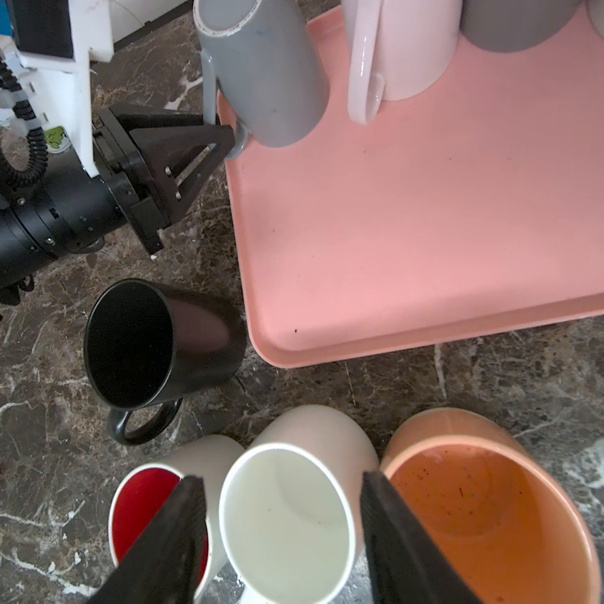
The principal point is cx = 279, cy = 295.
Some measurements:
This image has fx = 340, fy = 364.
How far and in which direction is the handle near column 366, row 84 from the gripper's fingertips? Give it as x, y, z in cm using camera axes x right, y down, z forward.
[5.6, -18.5, 13.3]

